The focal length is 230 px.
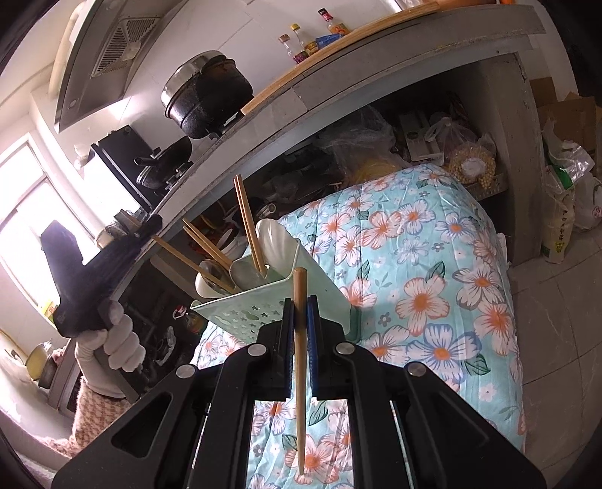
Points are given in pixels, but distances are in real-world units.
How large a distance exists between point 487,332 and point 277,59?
105.6cm

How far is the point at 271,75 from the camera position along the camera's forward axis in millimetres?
769

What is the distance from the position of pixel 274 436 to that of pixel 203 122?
2.441 ft

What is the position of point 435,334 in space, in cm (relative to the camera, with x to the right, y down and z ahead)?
(14.3, 9.0, 19.8)

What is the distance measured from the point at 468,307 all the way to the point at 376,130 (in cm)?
45.3

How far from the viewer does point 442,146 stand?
53.0cm

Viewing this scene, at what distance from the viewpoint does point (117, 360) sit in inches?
6.81

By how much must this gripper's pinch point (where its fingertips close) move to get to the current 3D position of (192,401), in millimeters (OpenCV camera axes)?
(-36, 13, -72)

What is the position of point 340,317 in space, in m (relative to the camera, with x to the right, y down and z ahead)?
(0.050, 0.081, 0.260)

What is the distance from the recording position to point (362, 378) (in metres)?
0.064

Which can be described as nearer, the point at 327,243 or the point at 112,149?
the point at 327,243

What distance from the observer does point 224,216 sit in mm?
1319

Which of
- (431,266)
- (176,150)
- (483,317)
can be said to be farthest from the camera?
(176,150)

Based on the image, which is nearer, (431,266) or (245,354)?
(245,354)

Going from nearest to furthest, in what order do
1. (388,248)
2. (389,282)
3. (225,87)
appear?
(389,282), (388,248), (225,87)

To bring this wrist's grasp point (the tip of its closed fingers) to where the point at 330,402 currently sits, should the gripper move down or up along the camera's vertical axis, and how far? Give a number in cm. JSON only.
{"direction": "down", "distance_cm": 14.2}

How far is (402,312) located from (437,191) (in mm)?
223

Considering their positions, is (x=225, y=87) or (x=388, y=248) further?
(x=225, y=87)

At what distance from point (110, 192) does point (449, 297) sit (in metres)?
1.845

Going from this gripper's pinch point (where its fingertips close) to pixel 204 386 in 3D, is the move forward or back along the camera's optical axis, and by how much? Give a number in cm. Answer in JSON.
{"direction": "back", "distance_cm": 6.3}

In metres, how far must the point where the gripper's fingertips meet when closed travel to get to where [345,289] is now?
0.221

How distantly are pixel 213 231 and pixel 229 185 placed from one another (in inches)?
27.27

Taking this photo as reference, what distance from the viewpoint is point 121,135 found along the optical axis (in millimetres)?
967

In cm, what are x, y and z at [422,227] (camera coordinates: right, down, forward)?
(18.2, -3.1, 30.3)

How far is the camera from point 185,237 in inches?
43.61

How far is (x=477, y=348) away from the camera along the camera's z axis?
15.6cm

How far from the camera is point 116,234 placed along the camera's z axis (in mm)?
1266
